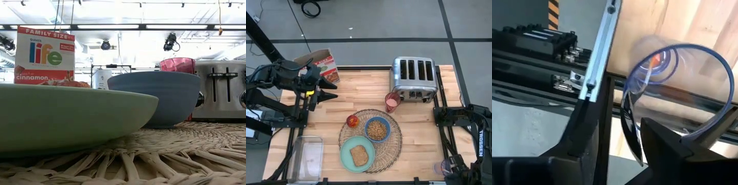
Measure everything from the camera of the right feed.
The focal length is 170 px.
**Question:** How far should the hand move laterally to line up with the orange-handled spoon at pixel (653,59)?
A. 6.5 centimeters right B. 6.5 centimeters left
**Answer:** A

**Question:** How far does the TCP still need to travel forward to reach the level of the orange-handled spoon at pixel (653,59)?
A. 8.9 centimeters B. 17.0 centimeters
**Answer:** B

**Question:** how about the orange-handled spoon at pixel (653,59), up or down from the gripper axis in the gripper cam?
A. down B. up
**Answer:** B

